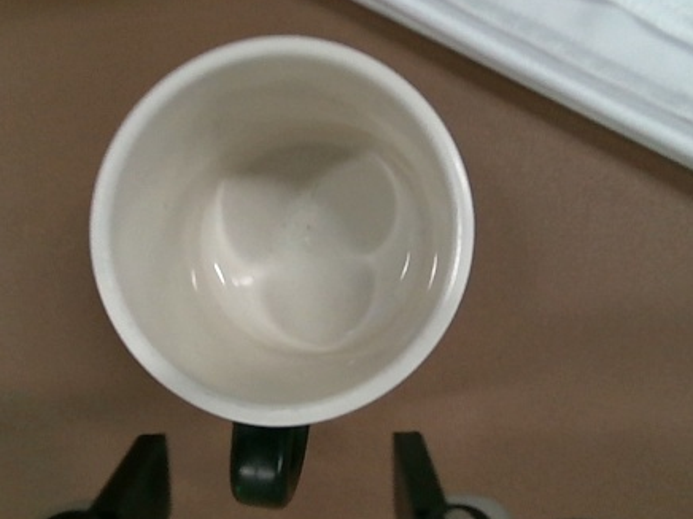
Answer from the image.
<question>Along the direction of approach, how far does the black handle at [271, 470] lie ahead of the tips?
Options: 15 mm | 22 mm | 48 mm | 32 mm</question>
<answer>48 mm</answer>
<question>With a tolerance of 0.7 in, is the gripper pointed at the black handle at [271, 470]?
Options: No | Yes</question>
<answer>No</answer>
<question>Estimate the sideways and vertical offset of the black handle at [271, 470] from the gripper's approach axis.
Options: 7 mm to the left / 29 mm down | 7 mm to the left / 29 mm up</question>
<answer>7 mm to the left / 29 mm down</answer>
